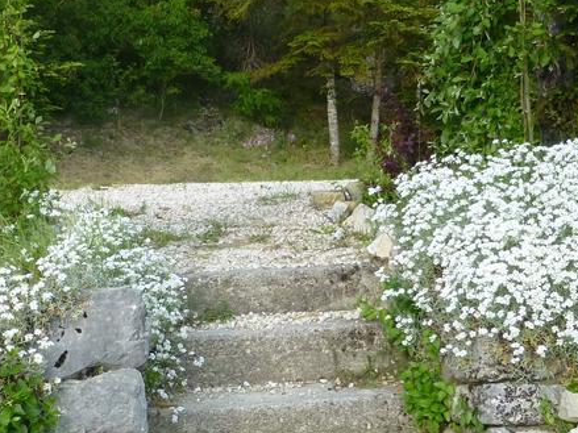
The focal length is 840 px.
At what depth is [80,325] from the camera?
344cm

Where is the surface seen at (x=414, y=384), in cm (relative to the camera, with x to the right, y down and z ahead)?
(57, 77, 386)

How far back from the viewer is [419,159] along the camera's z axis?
5.99 metres

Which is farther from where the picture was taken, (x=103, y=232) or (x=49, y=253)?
(x=103, y=232)

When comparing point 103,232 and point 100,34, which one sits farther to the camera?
point 100,34

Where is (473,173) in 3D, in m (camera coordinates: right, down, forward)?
(1.07, -0.25, 4.93)

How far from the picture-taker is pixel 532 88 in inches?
221

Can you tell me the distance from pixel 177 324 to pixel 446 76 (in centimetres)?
250

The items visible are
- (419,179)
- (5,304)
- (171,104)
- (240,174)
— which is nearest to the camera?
(5,304)

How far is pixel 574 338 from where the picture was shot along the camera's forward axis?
3372mm

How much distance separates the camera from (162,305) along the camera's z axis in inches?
164

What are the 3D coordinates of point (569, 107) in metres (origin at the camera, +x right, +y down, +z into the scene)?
(1.98, -0.77, 6.03)

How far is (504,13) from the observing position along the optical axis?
5364 mm

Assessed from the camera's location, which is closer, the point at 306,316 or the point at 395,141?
the point at 306,316

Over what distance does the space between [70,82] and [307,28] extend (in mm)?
4422

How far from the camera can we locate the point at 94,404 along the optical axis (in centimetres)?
324

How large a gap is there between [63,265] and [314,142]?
12440 mm

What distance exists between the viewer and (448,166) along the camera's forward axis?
541 cm

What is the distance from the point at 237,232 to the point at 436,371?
275 centimetres

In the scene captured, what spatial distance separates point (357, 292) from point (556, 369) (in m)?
1.45

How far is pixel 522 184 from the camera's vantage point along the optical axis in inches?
171

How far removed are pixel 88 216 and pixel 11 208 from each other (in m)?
0.45

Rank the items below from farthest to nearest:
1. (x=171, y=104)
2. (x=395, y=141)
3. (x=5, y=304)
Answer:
(x=171, y=104) → (x=395, y=141) → (x=5, y=304)
